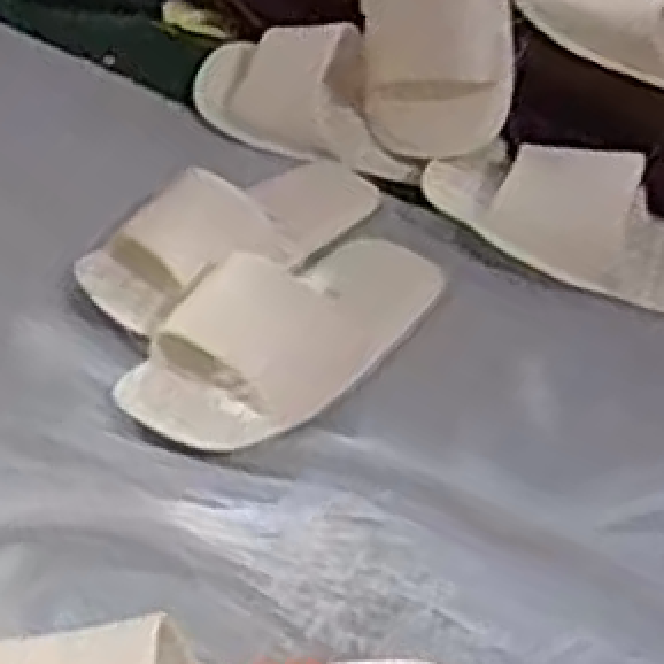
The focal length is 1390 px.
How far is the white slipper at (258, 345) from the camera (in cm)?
81.5
